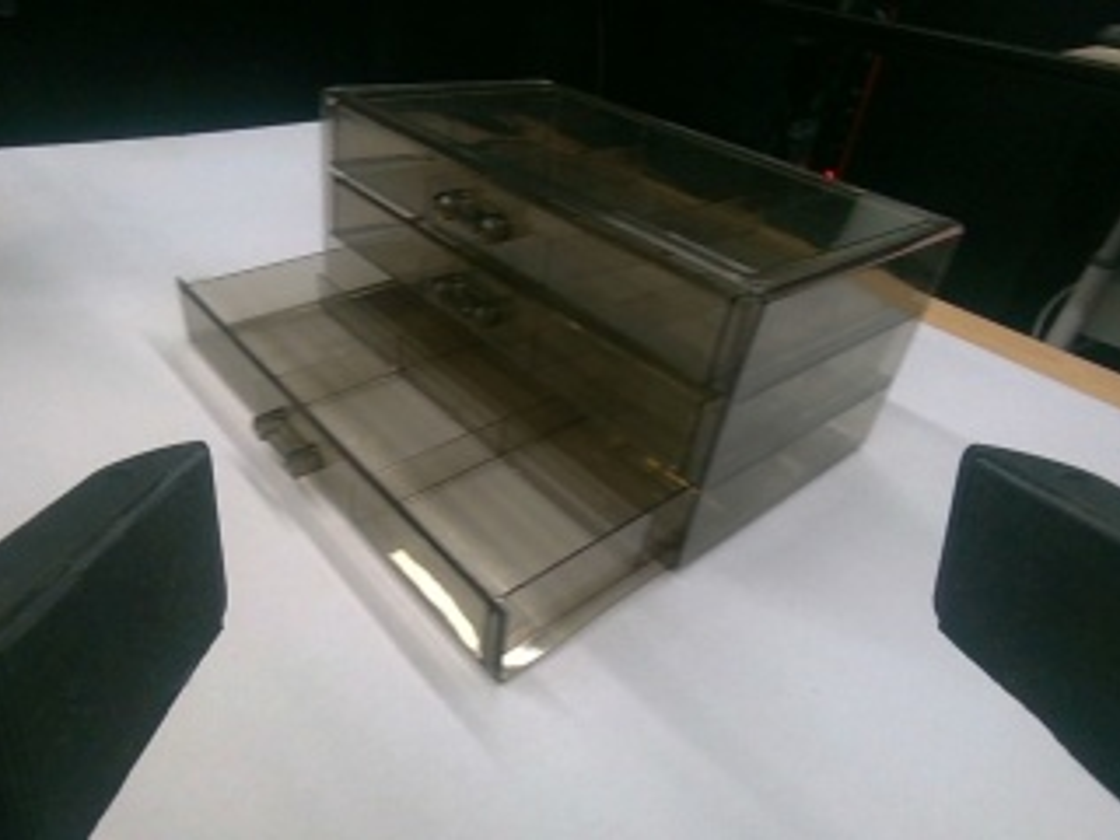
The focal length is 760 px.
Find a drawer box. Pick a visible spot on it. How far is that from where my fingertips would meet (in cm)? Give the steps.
Where the fingertips would meet: at (552, 464), depth: about 11.2 cm
Drawer box: at (572, 358), depth: about 26.4 cm
Ahead = object depth - fingertip depth = 26.4 - 11.2 = 15.2 cm
Right of the fingertips: about 1.9 cm
Down from the fingertips: about -2.8 cm
Straight-line distance = sqrt(ahead^2 + right^2 + down^2) = sqrt(15.2^2 + 1.9^2 + (-2.8)^2) = 15.6 cm
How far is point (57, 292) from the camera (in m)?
0.380
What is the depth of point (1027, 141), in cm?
155.4
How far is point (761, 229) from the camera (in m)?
0.304
